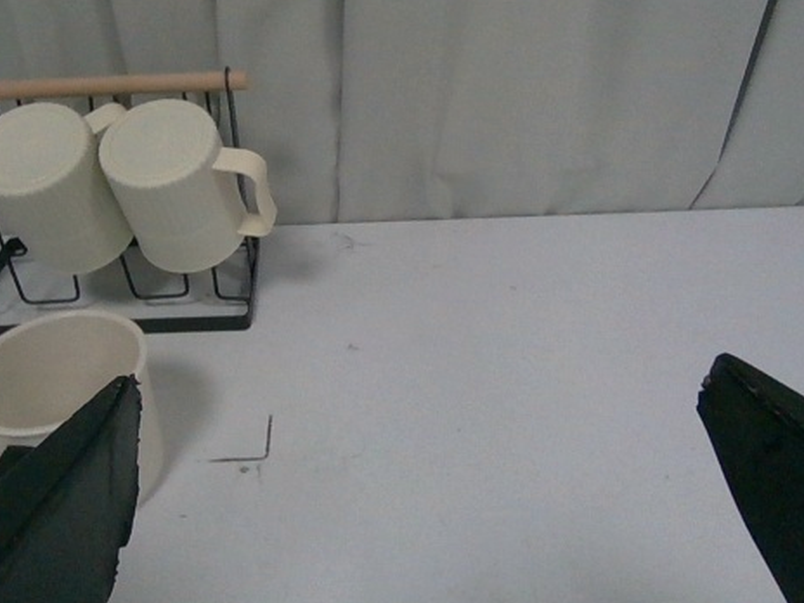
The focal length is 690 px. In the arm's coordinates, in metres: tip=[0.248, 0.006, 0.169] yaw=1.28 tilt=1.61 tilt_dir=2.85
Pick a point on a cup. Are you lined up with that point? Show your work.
Cup: pixel (51, 382)
Spot straight below the gripper: below the picture
Offset right in the picture ≈ -0.184 m
Offset up in the picture ≈ 0.236 m
Picture right, in the arm's axes = (cos(yaw), sin(yaw)) = (cos(1.28), sin(1.28)) = (0.287, 0.958)
Picture up, in the arm's axes = (-sin(yaw), cos(yaw)) = (-0.958, 0.287)
Move = offset right * picture right + offset up * picture up = -0.184 * (0.287, 0.958) + 0.236 * (-0.958, 0.287) = (-0.279, -0.109) m
Target = tip + move = (0.248, 0.006) + (-0.279, -0.109) = (-0.031, -0.103) m
Length of the move = sqrt((-0.279)^2 + (-0.109)^2) = 0.300 m
Lined up (within 0.02 m)? 0.300 >= 0.02, so no
